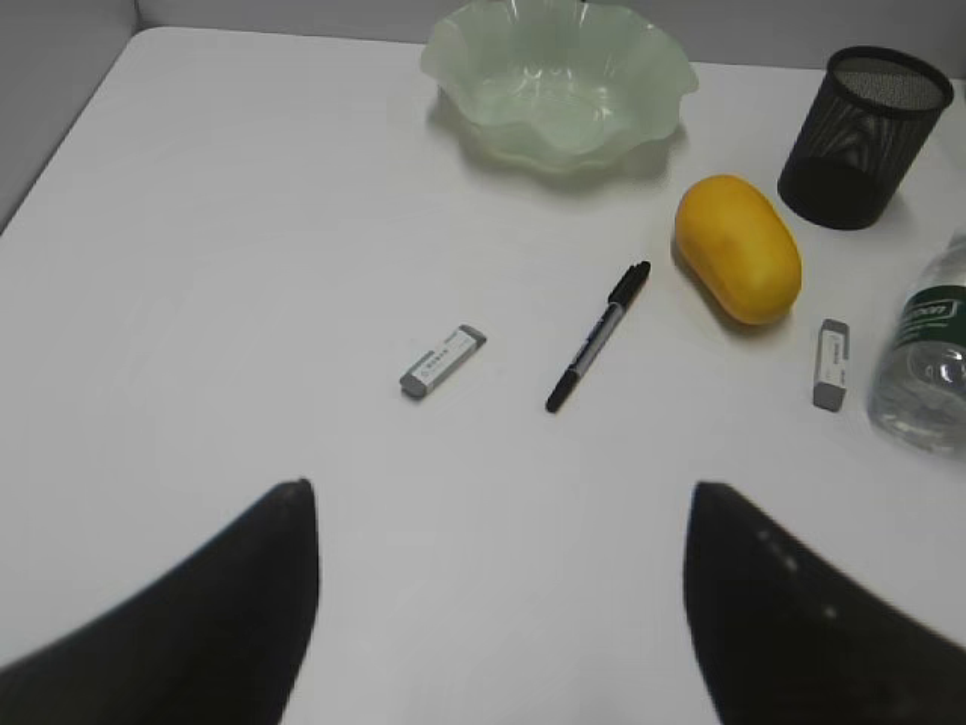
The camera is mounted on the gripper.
Operator: If you pull the bottle @ <916, 401> toward the centre of the photo, on which side of it are you, right or left?
[A] left
[B] right
Robot: A
Operator: If you walked around to the far side and faced the camera, would the smooth yellow-orange oval mango be on your left or right relative to the bottle @ <916, 401>?
[A] left
[B] right
Robot: B
Operator: If this photo were rotated 180 degrees, which would then sit nearer the bottom edge, the bottle @ <916, 401> or the smooth yellow-orange oval mango?
[A] the smooth yellow-orange oval mango
[B] the bottle
Robot: A
Operator: Suppose the image is a map with north at the top. Is the smooth yellow-orange oval mango north of the bottle @ <916, 401>?
[A] no
[B] yes
Robot: B
Operator: If air were blown at the smooth yellow-orange oval mango from the outside inward toward the photo's middle, which way would the smooth yellow-orange oval mango be pushed, right or left?
[A] right
[B] left
Robot: B
